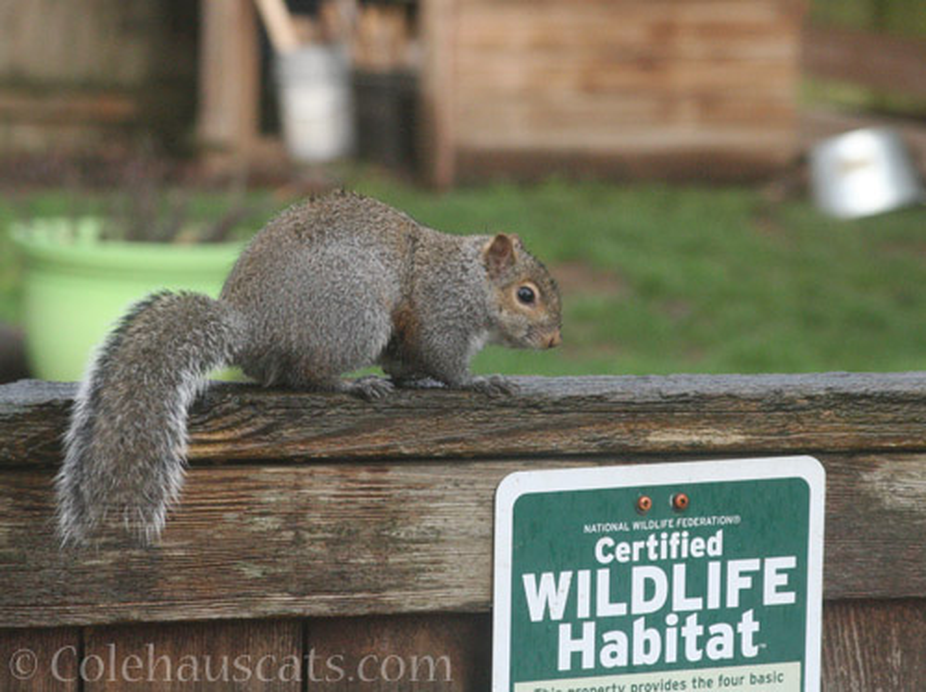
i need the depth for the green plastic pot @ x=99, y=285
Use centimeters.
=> The distance between the lens and the green plastic pot @ x=99, y=285 is 321 cm.
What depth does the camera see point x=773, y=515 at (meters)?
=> Point x=773, y=515 has a depth from the camera of 1.89 m.
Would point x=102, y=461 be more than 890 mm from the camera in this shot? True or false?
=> true
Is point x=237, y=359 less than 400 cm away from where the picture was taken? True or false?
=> true
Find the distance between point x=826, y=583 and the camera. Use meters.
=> The distance between the lens and point x=826, y=583 is 1.91 m.
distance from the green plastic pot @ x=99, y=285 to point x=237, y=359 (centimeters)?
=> Between the green plastic pot @ x=99, y=285 and point x=237, y=359, the distance is 130 cm.
